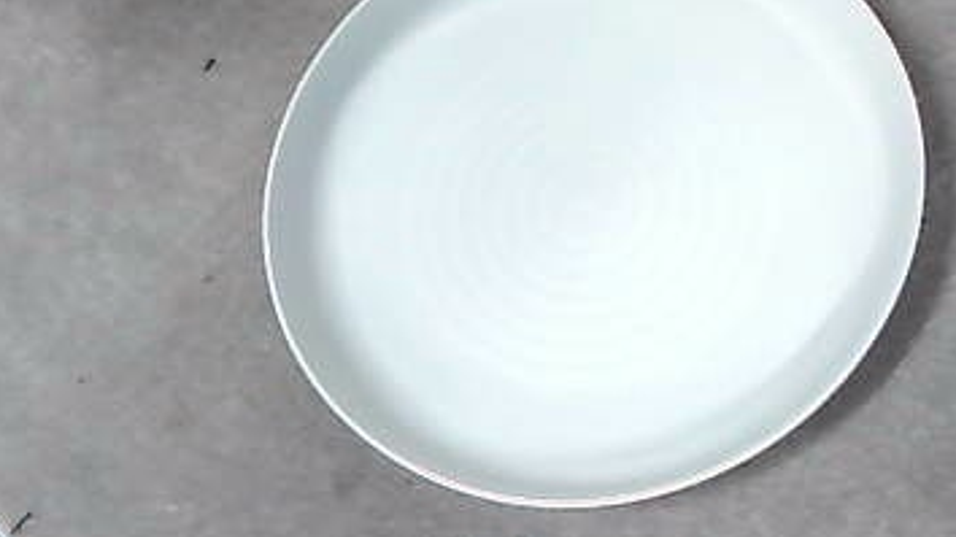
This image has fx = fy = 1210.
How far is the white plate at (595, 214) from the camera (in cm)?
34.3
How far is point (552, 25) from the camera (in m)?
0.374
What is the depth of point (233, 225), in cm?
38.6
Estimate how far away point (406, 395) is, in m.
0.346
